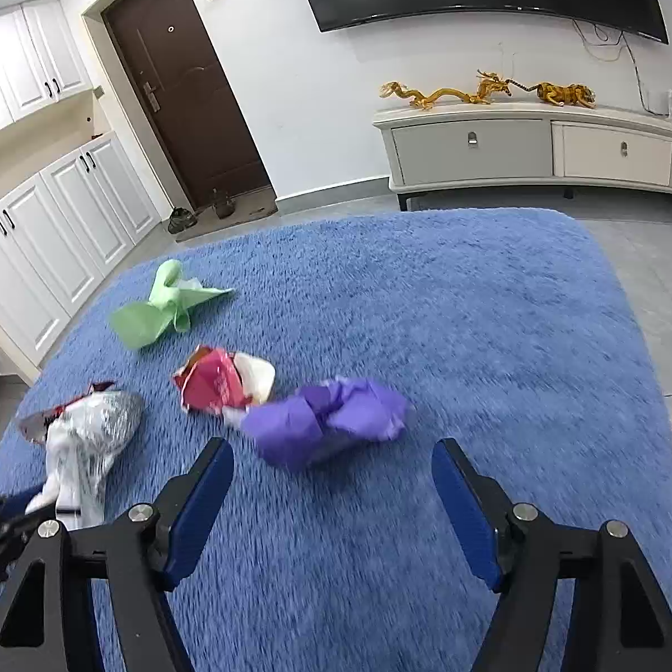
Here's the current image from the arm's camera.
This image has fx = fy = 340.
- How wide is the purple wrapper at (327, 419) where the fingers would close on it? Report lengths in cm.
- About 3.2 cm
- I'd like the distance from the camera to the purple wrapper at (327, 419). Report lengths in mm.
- About 136 mm
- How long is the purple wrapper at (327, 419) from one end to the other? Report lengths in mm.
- About 65 mm
